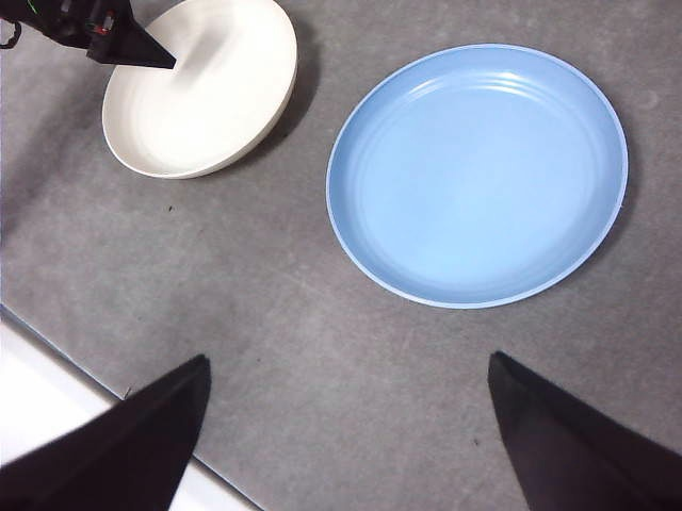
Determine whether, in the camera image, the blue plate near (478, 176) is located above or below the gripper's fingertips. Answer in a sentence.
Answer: The blue plate near (478, 176) appears above the gripper's fingertips in the camera image.
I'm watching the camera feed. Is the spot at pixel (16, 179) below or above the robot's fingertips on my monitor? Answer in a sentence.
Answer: In the image, the spot at pixel (16, 179) is above the robot's fingertips.
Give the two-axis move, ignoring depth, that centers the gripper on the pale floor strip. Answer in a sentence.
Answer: 25.3 cm left and 18.9 cm down should do it.
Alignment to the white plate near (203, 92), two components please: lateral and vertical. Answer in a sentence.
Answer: Shift it 13.9 cm left and 5.0 cm up.
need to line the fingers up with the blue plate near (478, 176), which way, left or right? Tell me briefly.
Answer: Right for the blue plate near (478, 176).
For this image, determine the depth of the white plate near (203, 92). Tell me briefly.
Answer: Close to 45.9 cm.
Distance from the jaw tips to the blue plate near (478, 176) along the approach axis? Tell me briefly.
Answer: 24.1 cm in the pointing direction.
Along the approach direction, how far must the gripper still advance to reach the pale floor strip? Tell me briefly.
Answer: About 22.1 cm along the axis.
